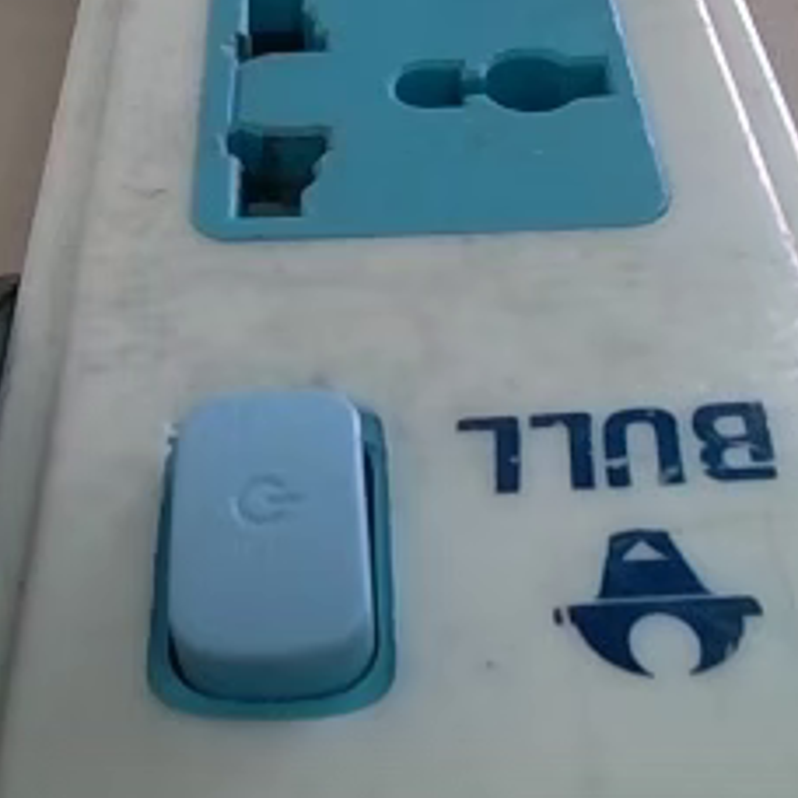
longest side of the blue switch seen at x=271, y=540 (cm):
1.7
